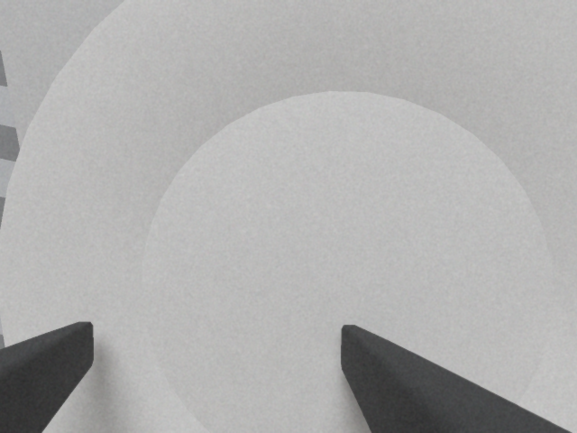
Prompt: Quick one: lateral offset from the jaws to the plate @ (322, 208)?
Response: right by 38 millimetres

Prompt: Work out where to send the fingers, relative to themselves, to reach point (180, 138).
Response: left by 13 millimetres / up by 74 millimetres / forward by 7 millimetres

Prompt: In the gripper frame, what's the up/down move from the current aim to the plate @ (322, 208)?
Response: up by 49 millimetres

